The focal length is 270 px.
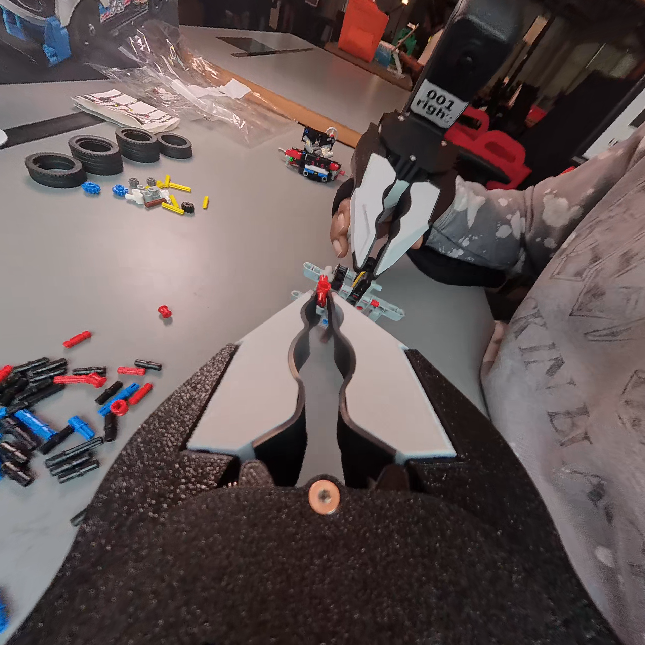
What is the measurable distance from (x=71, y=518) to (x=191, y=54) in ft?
2.468

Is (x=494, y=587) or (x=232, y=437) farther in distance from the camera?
(x=232, y=437)

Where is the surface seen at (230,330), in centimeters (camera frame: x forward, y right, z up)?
(22.7, -7.7, -0.6)

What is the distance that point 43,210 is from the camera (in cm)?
24.2

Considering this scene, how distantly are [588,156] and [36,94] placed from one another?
0.994 m

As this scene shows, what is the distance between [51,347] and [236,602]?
0.216 metres

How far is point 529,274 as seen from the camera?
15.73 inches

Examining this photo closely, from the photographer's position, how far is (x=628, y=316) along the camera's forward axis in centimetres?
19.8

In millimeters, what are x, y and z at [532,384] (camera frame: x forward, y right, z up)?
(235, 183, -54)

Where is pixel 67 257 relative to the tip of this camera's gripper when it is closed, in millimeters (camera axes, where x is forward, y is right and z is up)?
(68, -208, 39)

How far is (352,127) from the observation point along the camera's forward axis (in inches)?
24.09

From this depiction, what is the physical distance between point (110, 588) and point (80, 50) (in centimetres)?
64.8

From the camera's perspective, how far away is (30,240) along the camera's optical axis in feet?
0.722

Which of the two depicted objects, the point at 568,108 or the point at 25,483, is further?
the point at 568,108

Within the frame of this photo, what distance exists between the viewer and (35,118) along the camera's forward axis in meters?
0.320

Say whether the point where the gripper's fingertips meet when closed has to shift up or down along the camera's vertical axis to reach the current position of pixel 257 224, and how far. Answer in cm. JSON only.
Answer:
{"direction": "up", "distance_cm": 10.6}

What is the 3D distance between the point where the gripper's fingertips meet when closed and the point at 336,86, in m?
1.010

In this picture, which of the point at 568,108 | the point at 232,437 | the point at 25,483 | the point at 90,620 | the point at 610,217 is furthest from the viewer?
the point at 568,108

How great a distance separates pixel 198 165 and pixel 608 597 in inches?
22.08

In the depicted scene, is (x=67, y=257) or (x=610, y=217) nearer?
(x=67, y=257)

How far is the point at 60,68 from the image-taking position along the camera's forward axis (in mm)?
385

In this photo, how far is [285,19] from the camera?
3.289 meters

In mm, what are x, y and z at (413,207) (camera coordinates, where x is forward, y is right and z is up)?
(214, 72, 91)

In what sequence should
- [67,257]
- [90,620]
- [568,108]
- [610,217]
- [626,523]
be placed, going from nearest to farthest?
[90,620]
[626,523]
[67,257]
[610,217]
[568,108]

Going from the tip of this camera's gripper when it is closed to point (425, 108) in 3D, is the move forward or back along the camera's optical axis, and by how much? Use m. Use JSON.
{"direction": "forward", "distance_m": 0.076}

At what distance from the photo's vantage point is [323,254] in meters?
0.334
